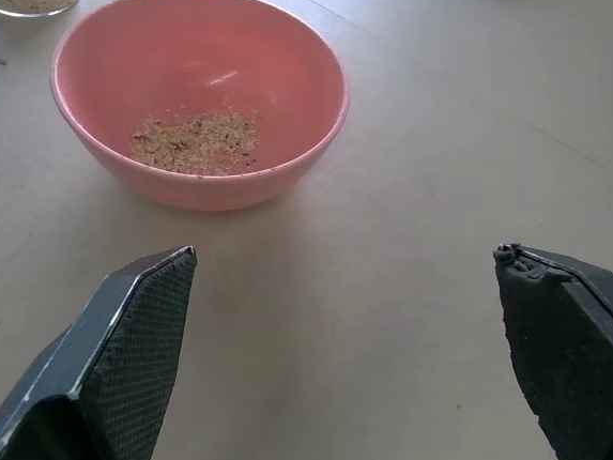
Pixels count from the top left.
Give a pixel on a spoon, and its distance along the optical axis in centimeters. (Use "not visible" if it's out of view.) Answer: not visible
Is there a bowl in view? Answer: Yes.
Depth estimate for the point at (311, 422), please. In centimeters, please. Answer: 16.6
